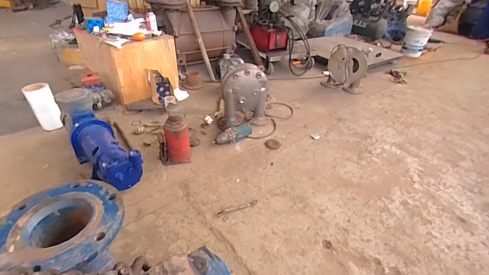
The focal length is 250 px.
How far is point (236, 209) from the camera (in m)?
1.09
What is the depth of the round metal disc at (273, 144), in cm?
149.2
